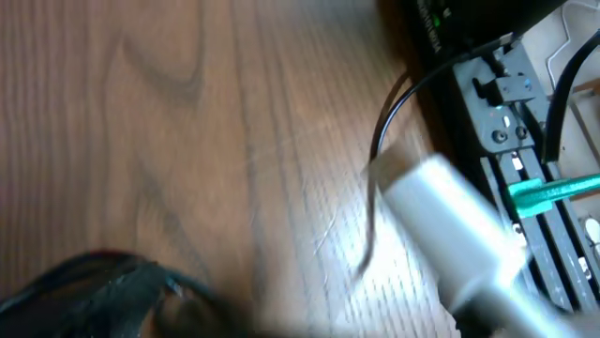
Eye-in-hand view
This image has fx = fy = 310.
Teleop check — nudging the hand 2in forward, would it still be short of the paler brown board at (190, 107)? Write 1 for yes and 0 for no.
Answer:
1
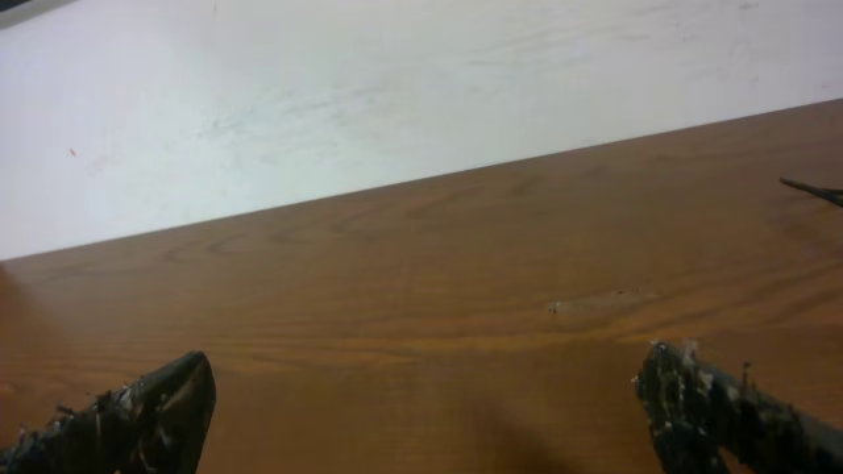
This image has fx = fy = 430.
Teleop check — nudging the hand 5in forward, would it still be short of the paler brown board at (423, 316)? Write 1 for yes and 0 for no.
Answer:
1
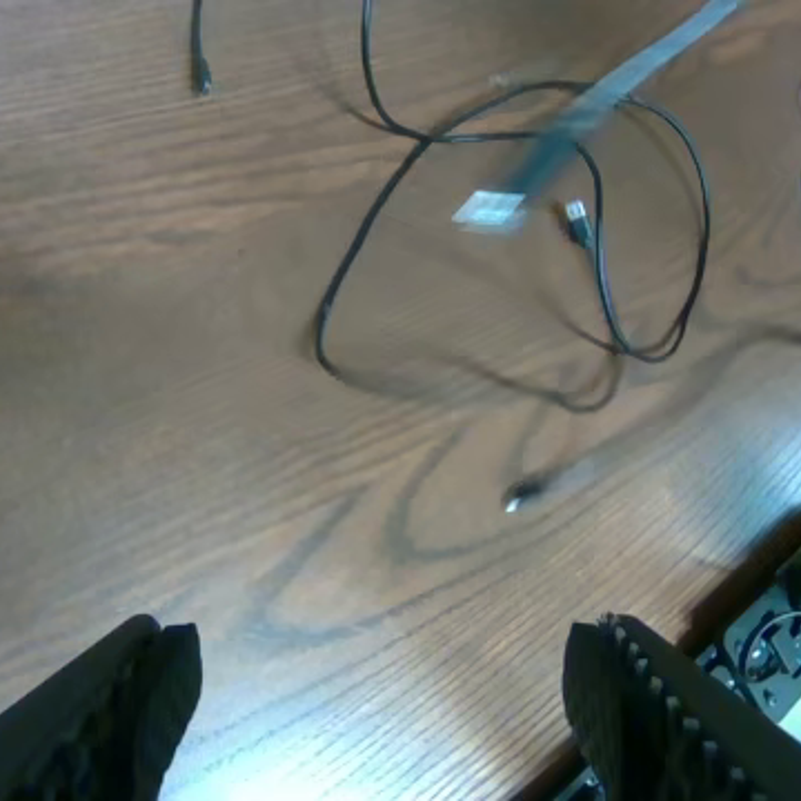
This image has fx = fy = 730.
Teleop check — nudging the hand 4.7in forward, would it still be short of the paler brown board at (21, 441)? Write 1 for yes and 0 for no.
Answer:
1
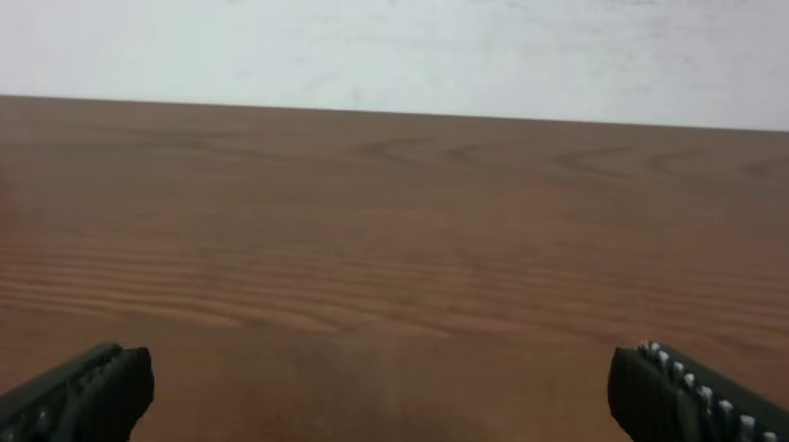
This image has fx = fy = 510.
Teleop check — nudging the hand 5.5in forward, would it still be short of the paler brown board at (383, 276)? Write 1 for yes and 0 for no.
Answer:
1
